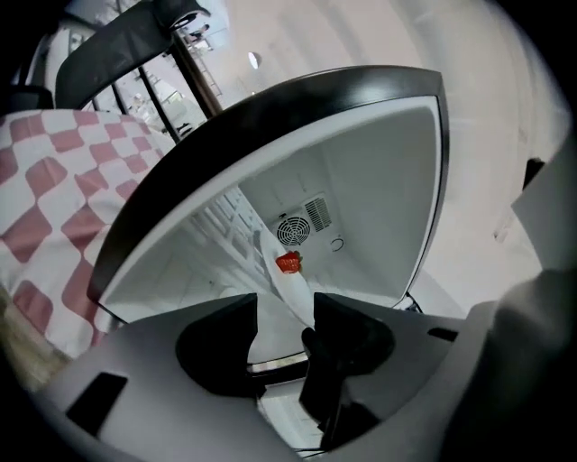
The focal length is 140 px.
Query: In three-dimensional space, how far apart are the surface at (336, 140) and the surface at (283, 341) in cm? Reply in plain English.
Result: Just about 45.2 cm.
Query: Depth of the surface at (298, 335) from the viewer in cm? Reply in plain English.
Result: The surface at (298, 335) sits about 28.7 cm away.
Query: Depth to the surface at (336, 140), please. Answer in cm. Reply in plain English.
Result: The depth is 19.0 cm.
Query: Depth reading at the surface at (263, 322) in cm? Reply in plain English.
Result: 35.1 cm from the camera.
